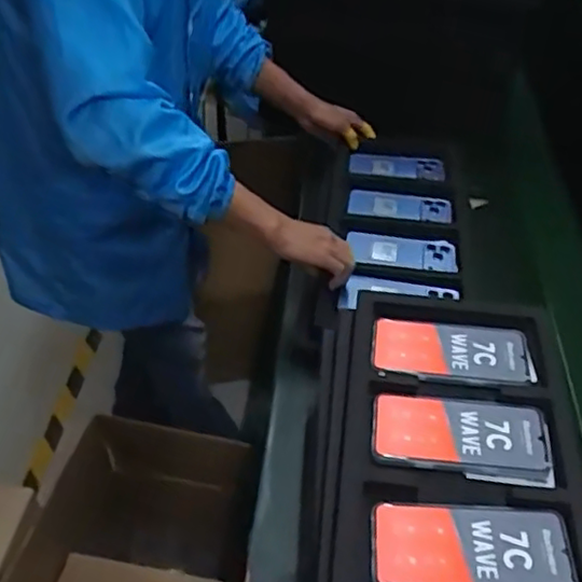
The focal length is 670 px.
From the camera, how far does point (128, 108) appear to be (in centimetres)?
75.2

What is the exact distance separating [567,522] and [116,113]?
0.61 m

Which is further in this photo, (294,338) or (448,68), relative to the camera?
(448,68)

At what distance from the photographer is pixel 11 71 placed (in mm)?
940

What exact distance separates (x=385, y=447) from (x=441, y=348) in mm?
145

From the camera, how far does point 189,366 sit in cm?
137.3

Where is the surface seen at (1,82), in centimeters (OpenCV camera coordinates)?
(-40.1, -28.9, 96.4)

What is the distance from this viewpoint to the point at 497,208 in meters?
1.38

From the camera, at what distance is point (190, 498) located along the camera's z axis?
1.25 m

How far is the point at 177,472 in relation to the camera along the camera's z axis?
1232mm

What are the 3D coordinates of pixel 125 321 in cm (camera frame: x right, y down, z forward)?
(-27.8, 5.3, 114.8)

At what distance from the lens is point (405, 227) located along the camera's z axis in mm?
1025

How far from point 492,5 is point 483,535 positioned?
1.02 meters

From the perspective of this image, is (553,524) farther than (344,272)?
No

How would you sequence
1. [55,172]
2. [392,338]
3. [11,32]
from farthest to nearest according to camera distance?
[55,172] → [11,32] → [392,338]

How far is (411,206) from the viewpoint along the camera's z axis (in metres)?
1.09

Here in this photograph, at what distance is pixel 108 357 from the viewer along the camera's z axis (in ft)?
6.29

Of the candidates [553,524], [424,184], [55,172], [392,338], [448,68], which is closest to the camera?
[553,524]

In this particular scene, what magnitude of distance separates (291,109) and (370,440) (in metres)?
0.73

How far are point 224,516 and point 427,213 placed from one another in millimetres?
657

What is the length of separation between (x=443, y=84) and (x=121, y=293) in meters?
1.00

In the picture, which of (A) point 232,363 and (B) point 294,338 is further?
(A) point 232,363

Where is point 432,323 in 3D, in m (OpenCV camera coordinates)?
(0.159, 0.037, 0.742)
